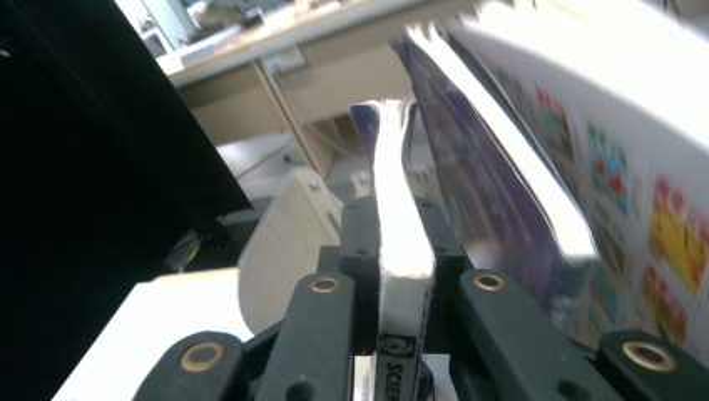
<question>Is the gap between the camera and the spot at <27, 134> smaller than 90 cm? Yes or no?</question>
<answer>no</answer>
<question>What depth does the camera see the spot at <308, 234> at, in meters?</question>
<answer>approx. 0.339 m</answer>
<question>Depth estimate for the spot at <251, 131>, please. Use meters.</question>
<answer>approx. 1.766 m</answer>
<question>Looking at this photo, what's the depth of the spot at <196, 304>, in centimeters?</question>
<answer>approx. 50.6 cm</answer>
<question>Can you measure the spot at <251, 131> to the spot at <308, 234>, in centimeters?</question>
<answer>approx. 154.4 cm</answer>
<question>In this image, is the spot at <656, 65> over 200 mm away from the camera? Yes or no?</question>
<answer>no</answer>
